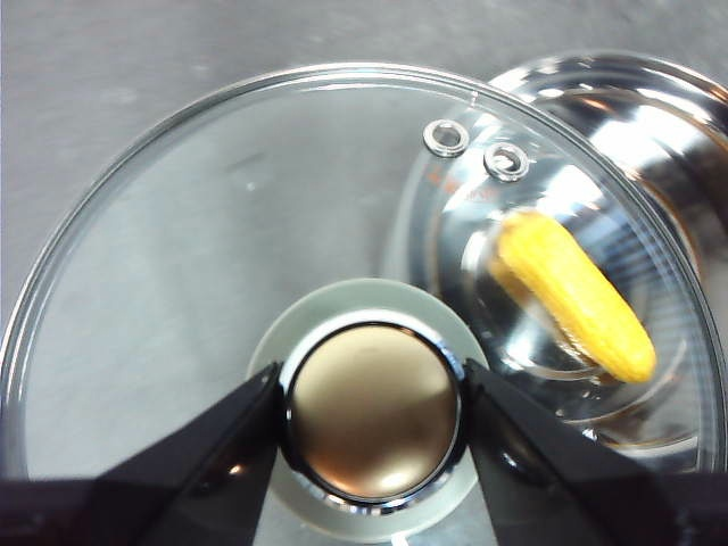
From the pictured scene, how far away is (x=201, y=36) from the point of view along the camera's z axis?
0.456 metres

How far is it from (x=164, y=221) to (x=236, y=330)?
0.355 feet

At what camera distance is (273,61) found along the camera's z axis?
45.1 cm

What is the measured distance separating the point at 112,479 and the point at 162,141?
14.0cm

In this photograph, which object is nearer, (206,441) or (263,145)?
(206,441)

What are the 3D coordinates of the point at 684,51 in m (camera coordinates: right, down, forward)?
(0.275, -0.196, 0.458)

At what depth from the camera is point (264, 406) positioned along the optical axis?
0.113m

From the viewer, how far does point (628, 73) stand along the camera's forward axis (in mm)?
314

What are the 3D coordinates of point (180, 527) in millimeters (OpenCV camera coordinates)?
(-30, 40, 81)

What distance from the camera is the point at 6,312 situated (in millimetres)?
401

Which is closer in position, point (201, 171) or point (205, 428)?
point (205, 428)

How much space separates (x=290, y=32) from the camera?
18.04 inches

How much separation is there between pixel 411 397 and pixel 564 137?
0.465 ft

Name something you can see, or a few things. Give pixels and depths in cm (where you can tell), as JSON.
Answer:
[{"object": "pot", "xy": [648, 126], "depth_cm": 33.1}, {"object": "corn", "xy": [580, 298]}, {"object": "glass lid", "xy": [172, 262]}]

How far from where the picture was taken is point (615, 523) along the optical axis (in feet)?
0.227

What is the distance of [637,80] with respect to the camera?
0.314m

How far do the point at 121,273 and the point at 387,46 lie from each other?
0.295 metres

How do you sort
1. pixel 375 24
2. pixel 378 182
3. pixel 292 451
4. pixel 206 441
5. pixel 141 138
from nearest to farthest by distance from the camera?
pixel 206 441 < pixel 292 451 < pixel 141 138 < pixel 378 182 < pixel 375 24
